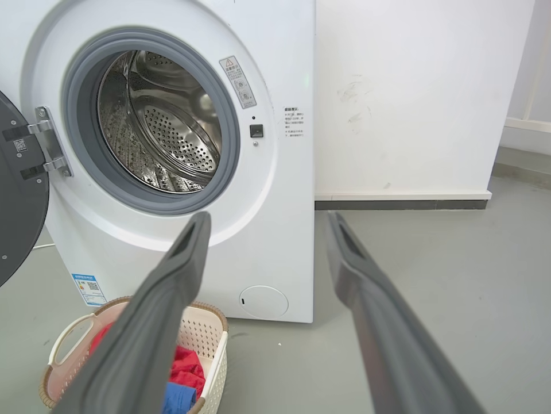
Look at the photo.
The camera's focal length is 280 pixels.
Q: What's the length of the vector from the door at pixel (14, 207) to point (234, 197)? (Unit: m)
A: around 0.401m
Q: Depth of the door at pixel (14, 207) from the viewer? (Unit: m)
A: around 0.482m
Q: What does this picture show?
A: It shows an open front-loading washing machine with a basket of red and blue cloth in front of it, seen between two dark grey gripper fingers.
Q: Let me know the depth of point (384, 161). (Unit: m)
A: around 1.071m
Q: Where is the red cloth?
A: The red cloth is in the basket in front of the washing machine.
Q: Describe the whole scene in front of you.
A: A white front-loading washing machine stands on a smooth grey floor with its round door swung open to the left, showing an empty-looking metal drum. A pale basket with a brown rim sits in front of it, holding red and blue fabric. Your two gripper fingers reach in from the bottom, and a white wall-like surface with a few scuff marks is behind on the right.
